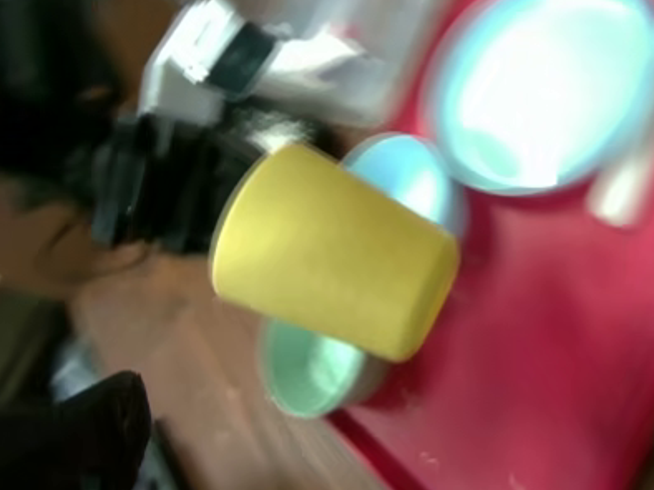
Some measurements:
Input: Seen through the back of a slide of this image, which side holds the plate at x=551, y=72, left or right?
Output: left
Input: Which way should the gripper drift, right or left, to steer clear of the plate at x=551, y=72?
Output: left
